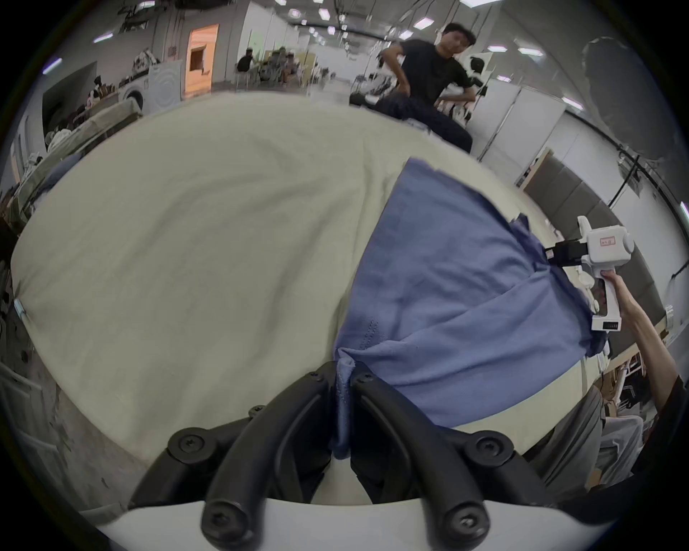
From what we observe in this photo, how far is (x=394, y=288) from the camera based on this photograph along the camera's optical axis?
0.159m

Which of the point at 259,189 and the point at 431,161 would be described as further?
the point at 431,161

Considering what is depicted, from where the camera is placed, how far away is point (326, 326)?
0.137m

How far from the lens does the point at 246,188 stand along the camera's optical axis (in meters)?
0.193

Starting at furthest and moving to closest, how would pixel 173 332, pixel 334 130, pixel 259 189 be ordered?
1. pixel 334 130
2. pixel 259 189
3. pixel 173 332

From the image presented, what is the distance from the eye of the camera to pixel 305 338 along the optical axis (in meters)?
0.129

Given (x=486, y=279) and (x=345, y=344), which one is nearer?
(x=345, y=344)

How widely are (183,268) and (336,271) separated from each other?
125mm

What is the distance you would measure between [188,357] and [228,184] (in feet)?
0.603

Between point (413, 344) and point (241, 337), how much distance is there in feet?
0.380

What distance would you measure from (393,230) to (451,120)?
1.489m

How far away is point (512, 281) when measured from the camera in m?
0.212

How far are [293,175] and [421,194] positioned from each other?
0.177 metres

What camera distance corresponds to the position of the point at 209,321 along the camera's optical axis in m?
0.114

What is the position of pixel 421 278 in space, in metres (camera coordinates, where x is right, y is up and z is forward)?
(0.068, -0.001, 0.174)

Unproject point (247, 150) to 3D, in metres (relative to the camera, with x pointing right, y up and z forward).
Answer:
(-0.148, 0.191, 0.248)

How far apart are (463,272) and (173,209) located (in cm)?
31.1

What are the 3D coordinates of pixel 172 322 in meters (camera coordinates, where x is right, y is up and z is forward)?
(-0.118, -0.032, 0.105)

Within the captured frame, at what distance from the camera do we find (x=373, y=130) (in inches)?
18.93

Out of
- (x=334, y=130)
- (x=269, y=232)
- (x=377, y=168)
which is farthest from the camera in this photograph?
(x=334, y=130)

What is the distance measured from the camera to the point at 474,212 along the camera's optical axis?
0.279 metres

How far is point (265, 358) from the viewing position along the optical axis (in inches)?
4.52

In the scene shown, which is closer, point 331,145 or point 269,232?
point 269,232
